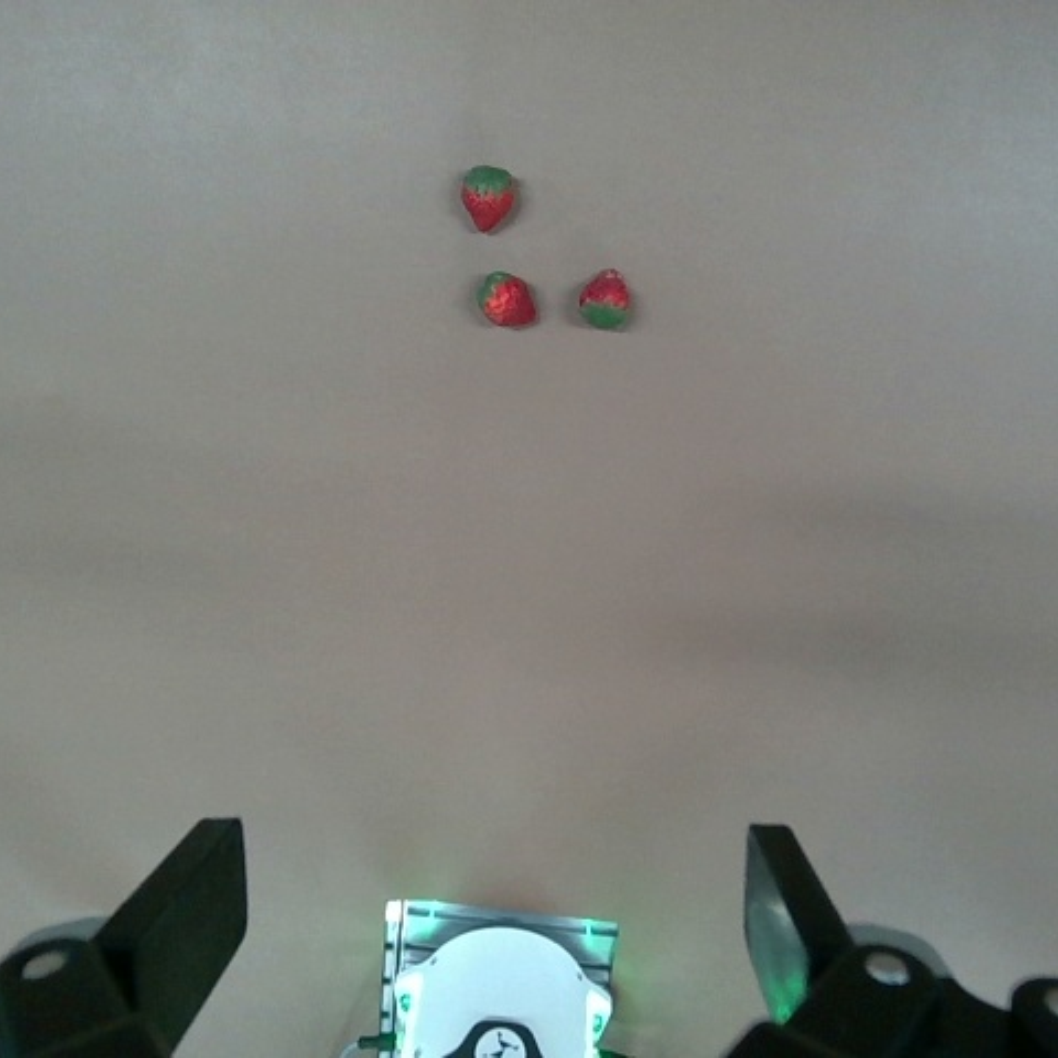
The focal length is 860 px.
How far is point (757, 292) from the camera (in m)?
0.554
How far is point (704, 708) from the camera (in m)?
0.652
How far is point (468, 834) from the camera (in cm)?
69.3
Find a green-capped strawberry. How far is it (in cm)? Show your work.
Position in the image: (490, 188)
Opposite edges: (488, 166), (488, 232)
Size in the image = 232 - 166 = 66 px
Actual size: about 3.9 cm
Distance from the camera = focal length * actual size / size in the image = 860 * 3.9 / 66 = 50.8 cm
